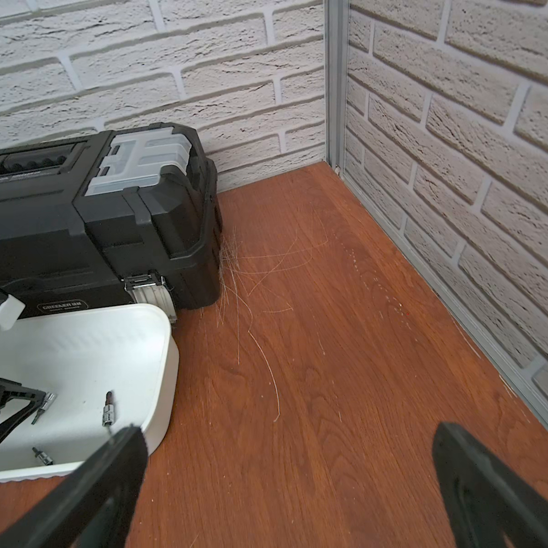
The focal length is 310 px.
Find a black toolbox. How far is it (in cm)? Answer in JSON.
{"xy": [85, 221], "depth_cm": 31.7}
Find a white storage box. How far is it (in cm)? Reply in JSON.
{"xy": [88, 352], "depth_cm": 40.0}
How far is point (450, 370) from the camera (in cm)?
35.2
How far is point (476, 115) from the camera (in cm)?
32.4
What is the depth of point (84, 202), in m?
0.320
